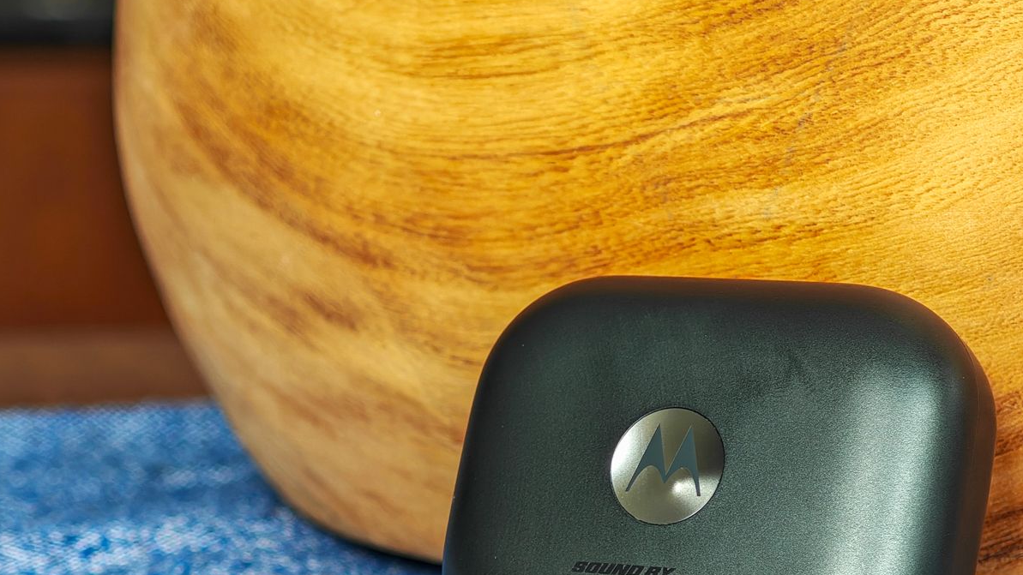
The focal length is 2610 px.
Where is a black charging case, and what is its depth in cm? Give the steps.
Position in the image: (721, 499)
Endpoints: (448, 519), (983, 483)
Span in pixels = sqrt((983 - 448)^2 + (519 - 483)^2) = 536 px
True span ≈ 6.1 cm
Depth = focal length * true span / span in pixels = 2610 * 6.1 / 536 = 29.7 cm
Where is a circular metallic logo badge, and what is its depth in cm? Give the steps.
Position in the image: (666, 466)
Endpoints: (627, 512), (706, 418)
Span in pixels = sqrt((706 - 627)^2 + (512 - 418)^2) = 123 px
True span ≈ 1.4 cm
Depth = focal length * true span / span in pixels = 2610 * 1.4 / 123 = 29.7 cm
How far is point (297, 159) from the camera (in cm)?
35.8
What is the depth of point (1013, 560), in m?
0.325
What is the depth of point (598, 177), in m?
0.330
